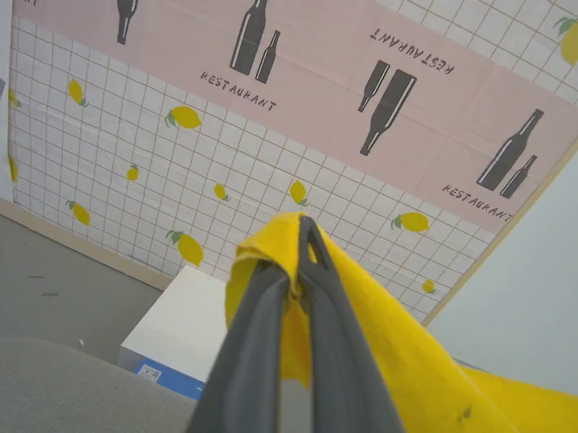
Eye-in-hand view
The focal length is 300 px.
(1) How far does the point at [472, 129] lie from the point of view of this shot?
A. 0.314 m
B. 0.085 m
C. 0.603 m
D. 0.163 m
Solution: C
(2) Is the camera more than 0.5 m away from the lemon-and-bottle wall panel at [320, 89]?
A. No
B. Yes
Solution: B
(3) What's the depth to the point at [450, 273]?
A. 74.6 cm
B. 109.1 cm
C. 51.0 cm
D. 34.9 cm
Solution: A
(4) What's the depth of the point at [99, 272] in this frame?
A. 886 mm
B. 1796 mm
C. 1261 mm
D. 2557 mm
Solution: A
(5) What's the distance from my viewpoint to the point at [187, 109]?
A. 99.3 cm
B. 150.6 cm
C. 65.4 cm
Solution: C
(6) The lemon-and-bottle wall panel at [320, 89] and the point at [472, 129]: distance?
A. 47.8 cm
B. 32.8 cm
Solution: B
